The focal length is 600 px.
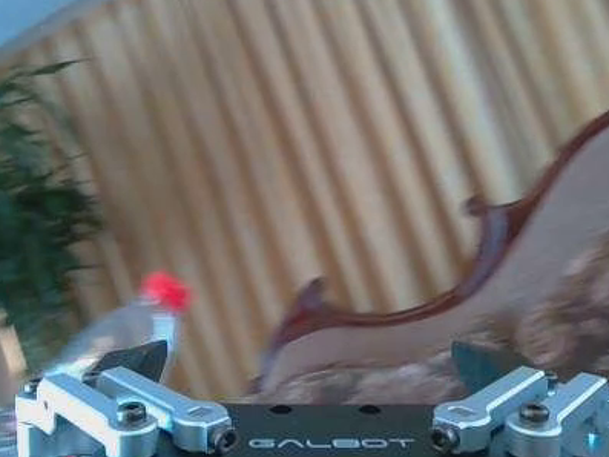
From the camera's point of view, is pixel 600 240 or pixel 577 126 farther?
pixel 577 126

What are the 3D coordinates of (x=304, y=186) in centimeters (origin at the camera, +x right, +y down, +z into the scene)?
(-0.1, -17.7, 250.4)

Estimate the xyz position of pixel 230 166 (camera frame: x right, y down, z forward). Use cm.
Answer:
(-31.9, -27.1, 259.0)

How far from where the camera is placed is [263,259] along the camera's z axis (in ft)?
8.52

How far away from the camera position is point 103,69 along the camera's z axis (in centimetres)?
272.1

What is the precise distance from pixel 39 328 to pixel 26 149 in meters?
0.68

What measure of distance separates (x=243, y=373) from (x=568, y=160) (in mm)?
1633

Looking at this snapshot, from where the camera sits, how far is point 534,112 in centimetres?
223.3

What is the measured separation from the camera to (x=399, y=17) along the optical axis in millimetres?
2303

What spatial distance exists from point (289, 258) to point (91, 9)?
146.5 centimetres

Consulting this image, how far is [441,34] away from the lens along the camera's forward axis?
2251mm

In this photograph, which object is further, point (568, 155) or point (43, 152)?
point (43, 152)

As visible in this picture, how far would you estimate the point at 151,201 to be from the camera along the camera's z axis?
8.918 ft

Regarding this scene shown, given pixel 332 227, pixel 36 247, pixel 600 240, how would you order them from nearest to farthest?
pixel 600 240 → pixel 36 247 → pixel 332 227

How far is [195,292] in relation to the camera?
2.60 metres

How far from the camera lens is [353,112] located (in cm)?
240.7

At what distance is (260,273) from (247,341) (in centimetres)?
31.5
